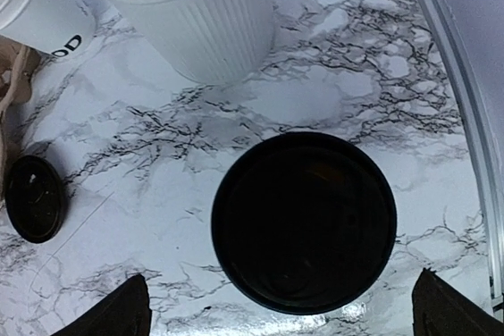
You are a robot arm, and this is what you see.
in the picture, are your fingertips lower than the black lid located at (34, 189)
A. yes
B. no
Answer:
A
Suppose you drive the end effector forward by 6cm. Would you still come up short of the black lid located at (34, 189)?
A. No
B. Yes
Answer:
B
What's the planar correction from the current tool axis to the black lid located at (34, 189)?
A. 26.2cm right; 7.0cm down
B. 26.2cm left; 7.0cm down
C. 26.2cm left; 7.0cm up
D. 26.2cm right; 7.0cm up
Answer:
B
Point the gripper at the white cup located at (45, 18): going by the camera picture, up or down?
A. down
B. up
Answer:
B
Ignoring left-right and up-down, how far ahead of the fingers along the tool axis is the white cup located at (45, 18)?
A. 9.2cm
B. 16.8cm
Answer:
B
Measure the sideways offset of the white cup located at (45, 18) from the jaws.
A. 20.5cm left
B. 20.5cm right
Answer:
A
